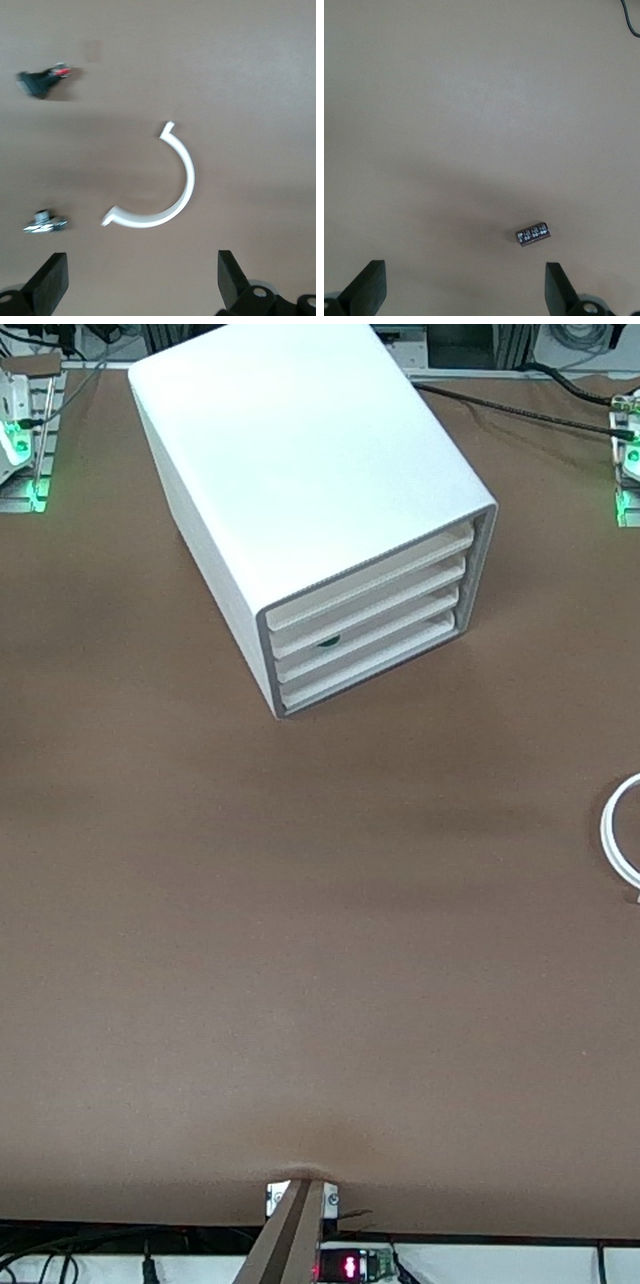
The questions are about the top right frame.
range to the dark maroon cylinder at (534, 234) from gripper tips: 38.4 centimetres
